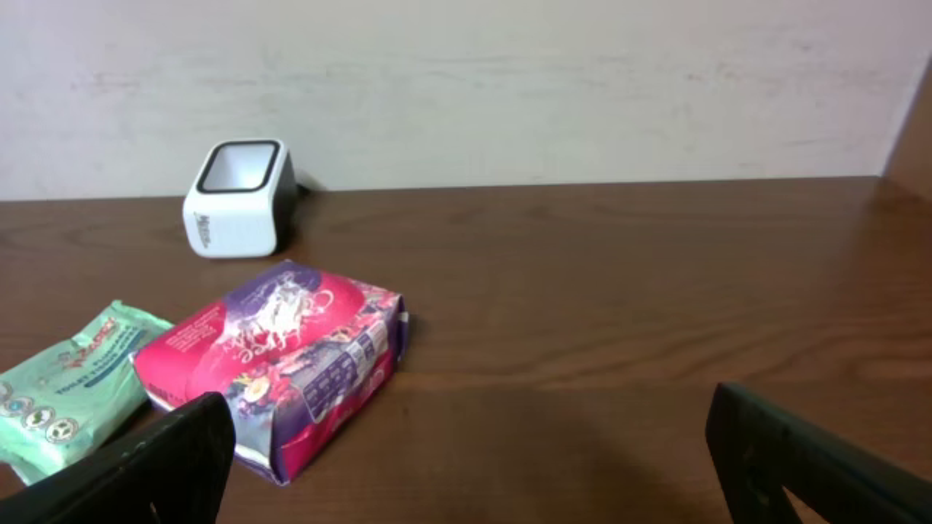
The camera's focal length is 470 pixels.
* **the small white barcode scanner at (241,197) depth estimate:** 44.4 centimeters
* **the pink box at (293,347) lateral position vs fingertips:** 10.1 centimeters left
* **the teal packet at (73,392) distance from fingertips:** 29.3 centimeters
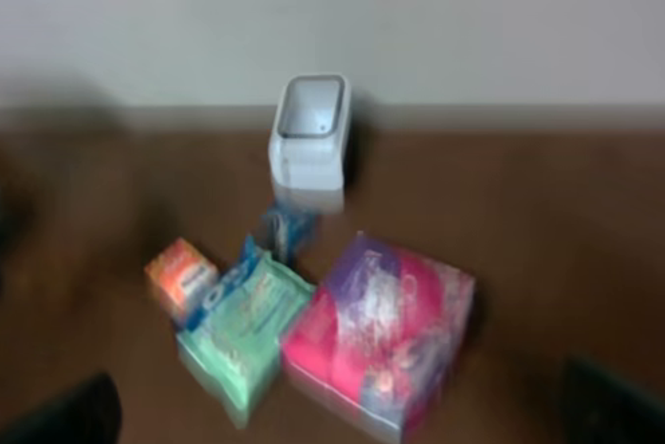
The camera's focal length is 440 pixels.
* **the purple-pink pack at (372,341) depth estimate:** 33.6 centimeters
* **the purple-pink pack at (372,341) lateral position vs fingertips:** 3.3 centimeters right
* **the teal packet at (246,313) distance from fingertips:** 31.2 centimeters
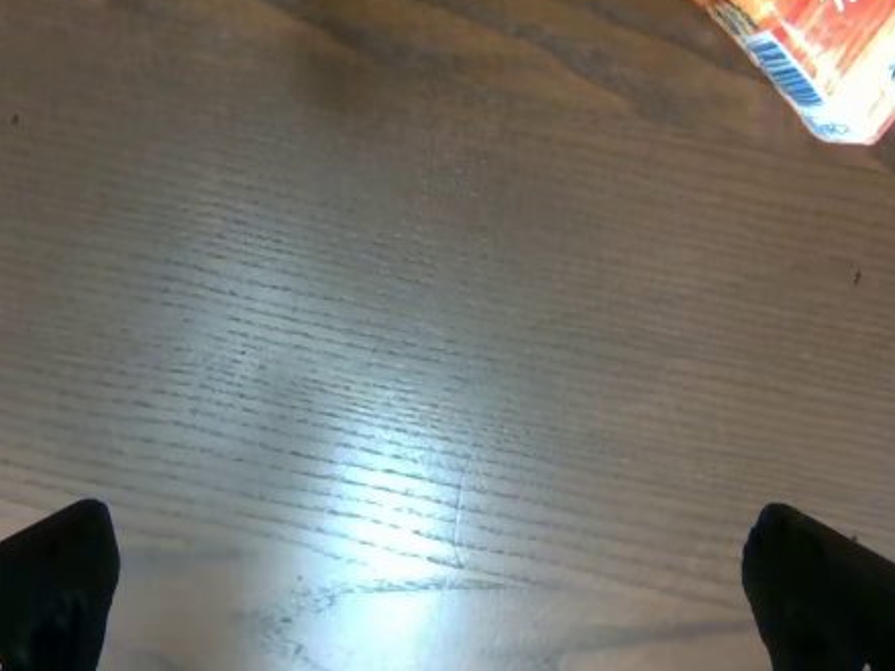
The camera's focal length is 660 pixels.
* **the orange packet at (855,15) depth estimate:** 17.5 centimeters
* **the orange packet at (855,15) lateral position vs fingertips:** 11.6 centimeters right
